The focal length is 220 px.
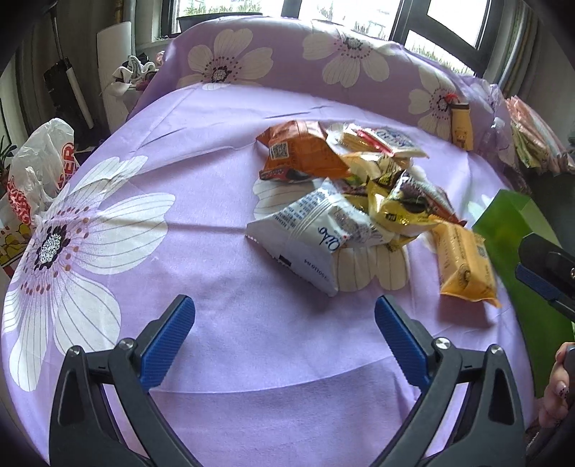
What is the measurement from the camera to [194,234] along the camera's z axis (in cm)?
15.3

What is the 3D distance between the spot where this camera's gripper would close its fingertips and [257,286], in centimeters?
2.1

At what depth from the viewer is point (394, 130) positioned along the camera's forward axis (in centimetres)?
33.4

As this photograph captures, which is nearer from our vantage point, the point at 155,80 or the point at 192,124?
the point at 192,124

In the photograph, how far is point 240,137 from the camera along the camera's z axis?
0.233 metres

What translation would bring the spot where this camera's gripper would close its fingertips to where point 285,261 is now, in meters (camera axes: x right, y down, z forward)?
(-0.001, -0.017, 0.019)

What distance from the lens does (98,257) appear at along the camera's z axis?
12.1 centimetres

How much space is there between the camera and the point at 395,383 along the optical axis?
0.103m

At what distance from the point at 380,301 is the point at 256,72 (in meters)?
0.529

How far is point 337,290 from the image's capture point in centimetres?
14.5

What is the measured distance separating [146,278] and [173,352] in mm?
65

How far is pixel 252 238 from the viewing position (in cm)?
16.0

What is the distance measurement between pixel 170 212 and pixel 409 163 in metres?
0.292

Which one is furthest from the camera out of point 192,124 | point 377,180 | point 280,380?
point 192,124

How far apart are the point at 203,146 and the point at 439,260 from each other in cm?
26.4

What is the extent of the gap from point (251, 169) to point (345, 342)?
0.174 metres

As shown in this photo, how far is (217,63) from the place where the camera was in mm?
390

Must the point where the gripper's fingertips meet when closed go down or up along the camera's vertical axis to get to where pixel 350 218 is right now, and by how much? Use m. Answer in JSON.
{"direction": "up", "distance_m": 0.045}

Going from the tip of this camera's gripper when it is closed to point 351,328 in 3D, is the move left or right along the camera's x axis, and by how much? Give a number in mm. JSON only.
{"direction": "right", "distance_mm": 41}

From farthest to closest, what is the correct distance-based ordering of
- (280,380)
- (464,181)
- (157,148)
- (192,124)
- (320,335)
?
(464,181)
(192,124)
(157,148)
(320,335)
(280,380)

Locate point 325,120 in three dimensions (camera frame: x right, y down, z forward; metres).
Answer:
(0.057, -0.173, 0.296)

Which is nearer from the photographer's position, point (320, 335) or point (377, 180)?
point (320, 335)

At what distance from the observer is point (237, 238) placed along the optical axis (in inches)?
6.23

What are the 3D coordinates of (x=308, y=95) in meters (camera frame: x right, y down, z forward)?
(0.043, -0.293, 0.396)

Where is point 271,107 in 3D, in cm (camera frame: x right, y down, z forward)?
(-2.6, -20.6, 31.4)

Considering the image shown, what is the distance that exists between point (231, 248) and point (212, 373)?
8.6 cm

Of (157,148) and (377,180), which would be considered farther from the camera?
(157,148)
